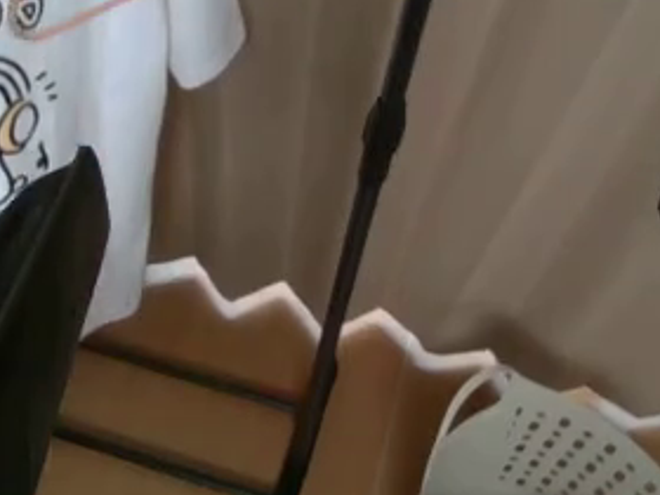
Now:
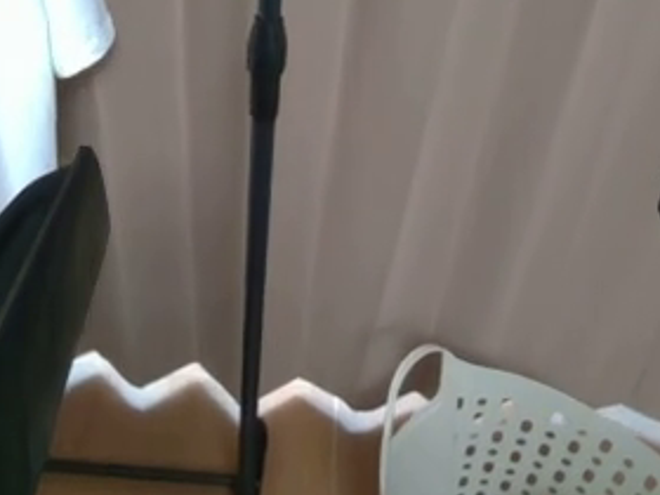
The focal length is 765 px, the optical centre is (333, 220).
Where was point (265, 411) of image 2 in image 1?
[342, 339]
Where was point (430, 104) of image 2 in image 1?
[557, 133]
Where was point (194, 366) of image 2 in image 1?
[283, 285]
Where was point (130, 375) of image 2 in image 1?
[221, 287]
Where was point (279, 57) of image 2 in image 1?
[396, 134]
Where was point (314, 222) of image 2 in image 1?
[419, 201]
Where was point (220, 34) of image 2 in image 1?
[354, 26]
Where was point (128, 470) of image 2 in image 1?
[207, 375]
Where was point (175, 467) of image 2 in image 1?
[249, 381]
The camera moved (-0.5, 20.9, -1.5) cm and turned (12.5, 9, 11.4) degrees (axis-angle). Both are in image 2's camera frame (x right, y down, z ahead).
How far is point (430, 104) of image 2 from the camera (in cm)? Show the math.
In image 1: (557, 133)
Lens distortion: small
Corrected for the turn = (557, 133) rotated by (-12.5, -9, -11.4) degrees = (426, 271)
Parallax in y = 271 - 104 = 167 px
Pixels from centre = 271 - 220 = 51 px
Depth = (focal length × move down - pixels from centre × move ahead) / parallax = (765 × 20.9 - 51 × (-1.5)) / 167 = (15988.5 - (-76.5)) / 167 = 16065 / 167 = 96.2 cm
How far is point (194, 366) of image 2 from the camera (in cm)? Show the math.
In image 1: (283, 285)
Lens distortion: small
Corrected for the turn = (283, 285) rotated by (-12.5, -9, -11.4) degrees = (188, 484)
Parallax in y = 484 - 366 = 118 px
Pixels from centre = 484 - 220 = 264 px
Depth = (focal length × move down - pixels from centre × move ahead) / parallax = (765 × 20.9 - 264 × (-1.5)) / 118 = (15988.5 - (-396)) / 118 = 16384.5 / 118 = 138.9 cm
